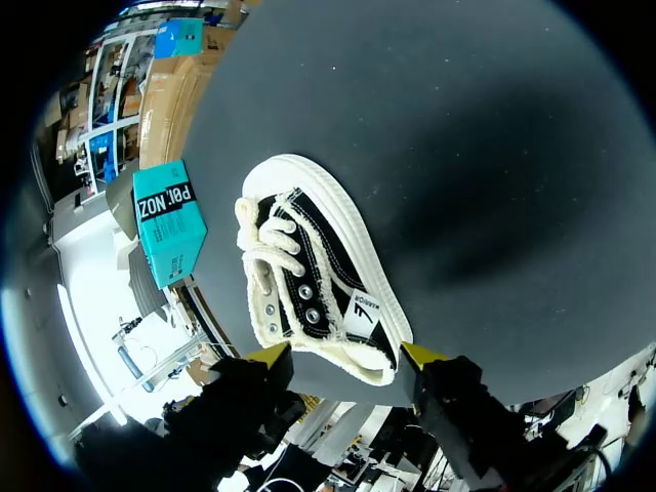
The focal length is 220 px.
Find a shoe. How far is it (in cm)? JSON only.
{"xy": [322, 297], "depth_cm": 16.2}
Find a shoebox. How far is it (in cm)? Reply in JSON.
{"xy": [171, 228], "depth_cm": 34.5}
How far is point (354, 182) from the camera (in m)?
0.186
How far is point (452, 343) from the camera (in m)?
0.190
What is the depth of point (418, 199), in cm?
16.0
